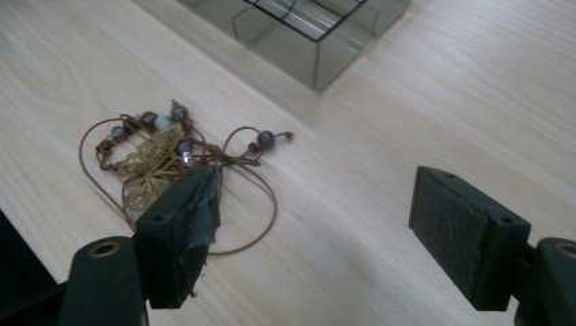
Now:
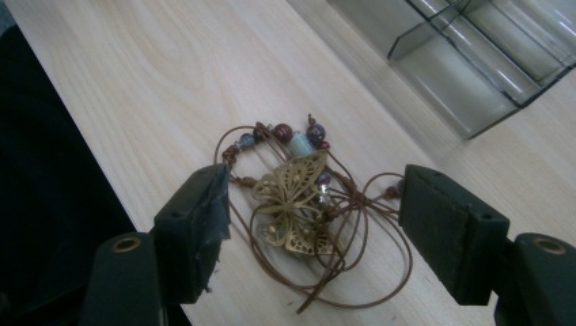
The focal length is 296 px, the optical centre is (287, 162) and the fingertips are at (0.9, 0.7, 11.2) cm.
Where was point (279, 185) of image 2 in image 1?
[143, 160]
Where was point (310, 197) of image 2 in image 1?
[169, 163]
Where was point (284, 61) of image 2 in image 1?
[153, 64]
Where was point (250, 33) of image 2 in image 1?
[122, 48]
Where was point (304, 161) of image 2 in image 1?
[163, 136]
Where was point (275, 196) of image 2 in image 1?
[139, 169]
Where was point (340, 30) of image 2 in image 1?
[202, 30]
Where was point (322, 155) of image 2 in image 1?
[178, 127]
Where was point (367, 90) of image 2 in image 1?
[229, 71]
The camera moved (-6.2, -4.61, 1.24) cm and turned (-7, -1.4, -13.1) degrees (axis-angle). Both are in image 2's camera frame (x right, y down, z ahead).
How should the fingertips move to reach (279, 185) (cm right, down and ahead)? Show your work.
Match in image 1: (143, 160)
Lens distortion: small
Corrected for the turn = (143, 160) rotated by (7, 1.4, 13.1) degrees = (158, 92)
Disparity in x = 158 - 279 = -121 px
Pixels from centre = 158 - 287 = -129 px
Depth = (focal length · move right - pixels from centre · move ahead) / disparity = (296 · (-6.2) - (-129) · 1.24) / (-121) = (-1835.2 - (-159.96)) / (-121) = -1675.24 / (-121) = 13.8 cm
Right of the camera = (x - centre x) · depth / focal length = (279 - 287) · 13.8 / 296 = -0.4 cm
Down from the camera = (y - centre y) · depth / focal length = (185 - 162) · 13.8 / 296 = 1.1 cm
Offset = (right, down, depth) - fingertips = (-0.4, 1.1, 13.8) - (0.9, 0.7, 11.2) = (-1.3, 0.4, 2.6) cm
Between the fingers? no
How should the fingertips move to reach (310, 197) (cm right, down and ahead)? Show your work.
Match in image 1: (169, 163)
Lens distortion: small
Corrected for the turn = (169, 163) rotated by (7, 1.4, 13.1) degrees = (183, 101)
Disparity in x = 183 - 310 = -127 px
Pixels from centre = 183 - 287 = -104 px
Depth = (focal length · move right - pixels from centre · move ahead) / disparity = (296 · (-6.2) - (-104) · 1.24) / (-127) = (-1835.2 - (-128.96)) / (-127) = -1706.24 / (-127) = 13.4 cm
Right of the camera = (x - centre x) · depth / focal length = (310 - 287) · 13.4 / 296 = 1.0 cm
Down from the camera = (y - centre y) · depth / focal length = (197 - 162) · 13.4 / 296 = 1.6 cm
Offset = (right, down, depth) - fingertips = (1.0, 1.6, 13.4) - (0.9, 0.7, 11.2) = (0.1, 0.9, 2.2) cm
Between the fingers? no
